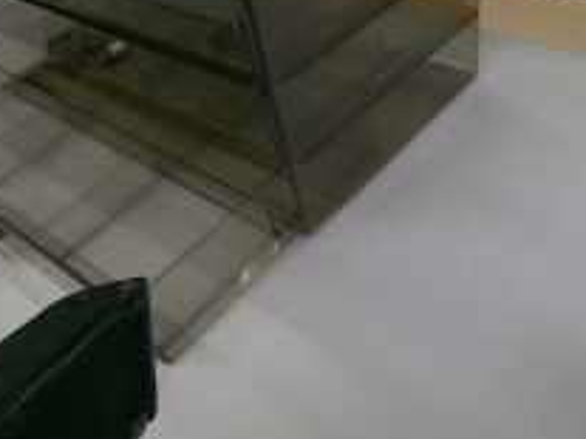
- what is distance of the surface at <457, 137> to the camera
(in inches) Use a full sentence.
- From the viewpoint of this photo, the surface at <457, 137> is 11 in away.
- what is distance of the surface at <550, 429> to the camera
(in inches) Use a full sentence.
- From the viewpoint of this photo, the surface at <550, 429> is 7 in away.
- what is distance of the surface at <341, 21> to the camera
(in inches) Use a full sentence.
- From the viewpoint of this photo, the surface at <341, 21> is 8 in away.
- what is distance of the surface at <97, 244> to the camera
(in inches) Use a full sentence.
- From the viewpoint of this photo, the surface at <97, 244> is 11 in away.
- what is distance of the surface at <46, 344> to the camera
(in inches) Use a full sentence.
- From the viewpoint of this photo, the surface at <46, 344> is 3 in away.
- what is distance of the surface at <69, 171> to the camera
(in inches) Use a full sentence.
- From the viewpoint of this photo, the surface at <69, 171> is 12 in away.
